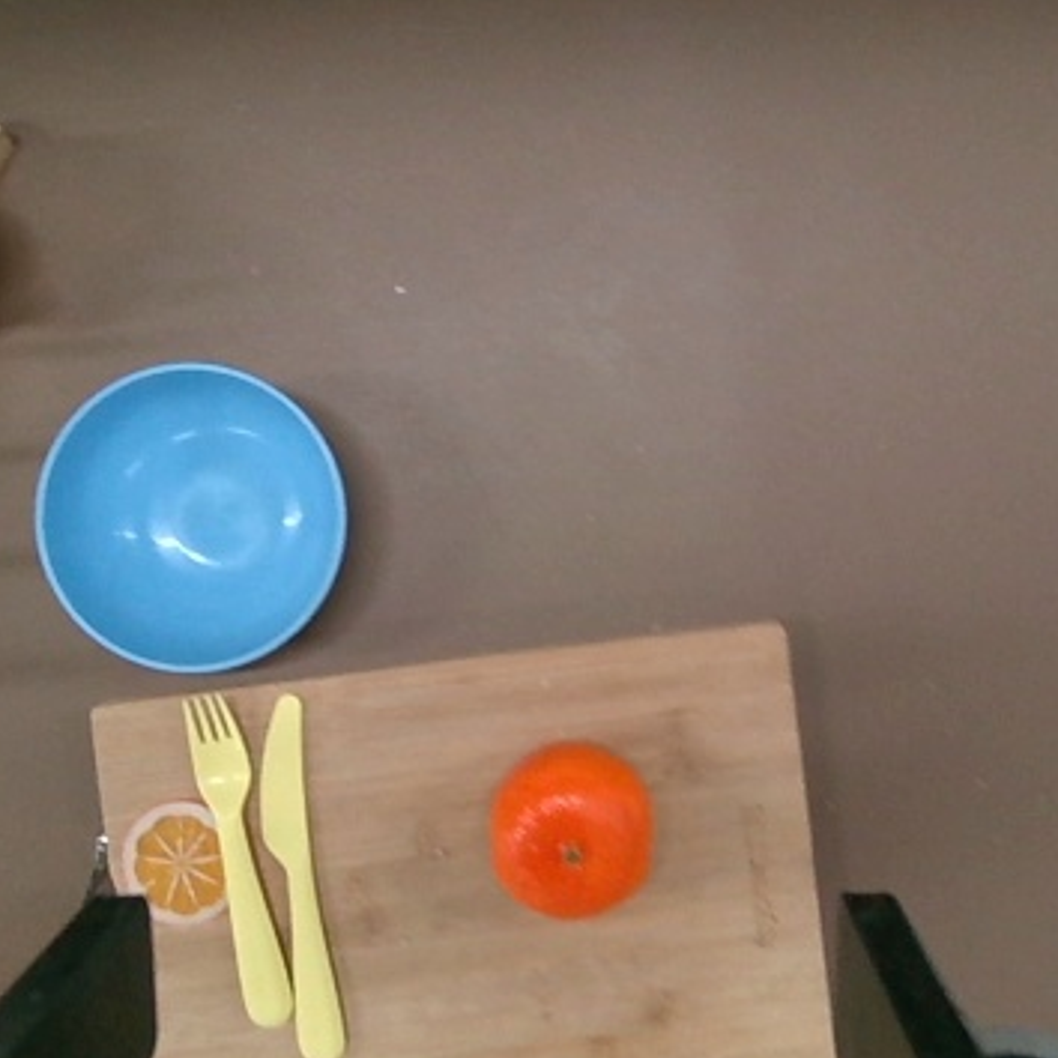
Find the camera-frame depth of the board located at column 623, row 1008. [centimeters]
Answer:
54.5
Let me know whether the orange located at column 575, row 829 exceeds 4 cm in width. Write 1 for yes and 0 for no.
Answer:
1
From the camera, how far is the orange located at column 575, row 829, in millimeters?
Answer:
486
